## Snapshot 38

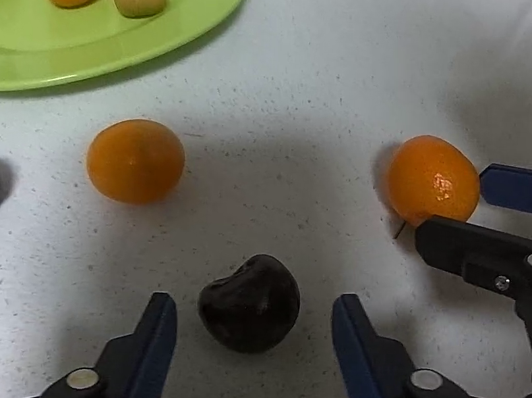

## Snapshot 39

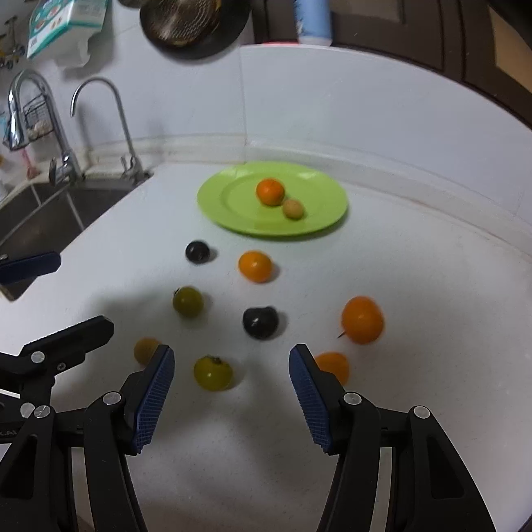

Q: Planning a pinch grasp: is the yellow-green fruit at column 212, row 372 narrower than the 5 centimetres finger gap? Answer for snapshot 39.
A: Yes
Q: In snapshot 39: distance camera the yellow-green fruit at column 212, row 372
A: Roughly 17.4 centimetres.
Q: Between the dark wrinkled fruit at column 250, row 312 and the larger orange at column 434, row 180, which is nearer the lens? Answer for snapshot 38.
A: Going with the dark wrinkled fruit.
